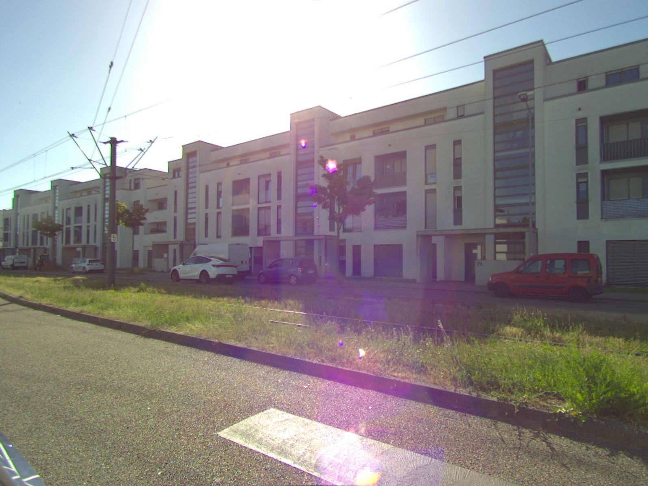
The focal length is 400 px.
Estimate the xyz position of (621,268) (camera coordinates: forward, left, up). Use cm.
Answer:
(2000, -1455, -121)

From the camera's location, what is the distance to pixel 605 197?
67.4 feet

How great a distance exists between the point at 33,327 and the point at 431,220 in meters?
22.3

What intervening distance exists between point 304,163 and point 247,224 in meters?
9.25

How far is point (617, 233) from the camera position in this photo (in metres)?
20.1

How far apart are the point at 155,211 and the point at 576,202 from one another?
44.1 meters

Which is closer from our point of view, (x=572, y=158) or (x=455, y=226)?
(x=572, y=158)

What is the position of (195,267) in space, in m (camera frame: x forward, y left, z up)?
(22.82, 7.29, -1.37)

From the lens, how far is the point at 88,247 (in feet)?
163

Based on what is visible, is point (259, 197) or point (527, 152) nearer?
point (527, 152)

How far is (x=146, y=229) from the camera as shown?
5044cm

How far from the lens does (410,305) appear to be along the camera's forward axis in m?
11.7

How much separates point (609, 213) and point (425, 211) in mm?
9694

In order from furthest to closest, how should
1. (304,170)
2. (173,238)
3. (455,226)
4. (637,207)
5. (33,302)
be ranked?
1. (173,238)
2. (304,170)
3. (455,226)
4. (637,207)
5. (33,302)

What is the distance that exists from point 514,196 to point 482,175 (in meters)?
2.16

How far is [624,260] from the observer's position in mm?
19913

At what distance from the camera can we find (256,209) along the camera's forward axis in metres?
35.8

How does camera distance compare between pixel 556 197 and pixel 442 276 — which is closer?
pixel 556 197

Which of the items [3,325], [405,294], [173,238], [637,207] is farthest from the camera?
[173,238]

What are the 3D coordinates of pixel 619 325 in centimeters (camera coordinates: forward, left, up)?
(850, -616, -167)

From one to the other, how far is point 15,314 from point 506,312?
12009mm

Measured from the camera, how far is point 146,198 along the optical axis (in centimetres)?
5050

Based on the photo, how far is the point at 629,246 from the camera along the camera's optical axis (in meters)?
19.8
